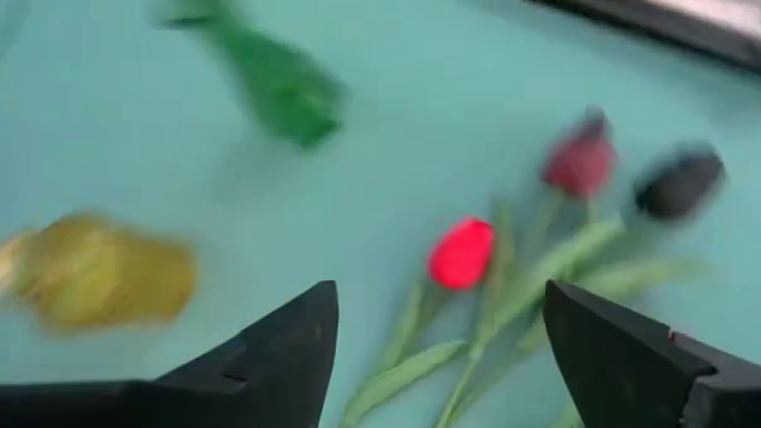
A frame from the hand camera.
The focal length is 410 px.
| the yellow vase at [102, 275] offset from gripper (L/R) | 0.19 m left |
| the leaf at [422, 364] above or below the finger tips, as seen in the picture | below |
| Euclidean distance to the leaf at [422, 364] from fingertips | 0.16 m |
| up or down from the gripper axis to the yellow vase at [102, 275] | down |
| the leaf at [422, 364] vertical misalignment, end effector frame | 0.12 m down |
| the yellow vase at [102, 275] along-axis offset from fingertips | 0.11 m |
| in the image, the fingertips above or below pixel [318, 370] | above |
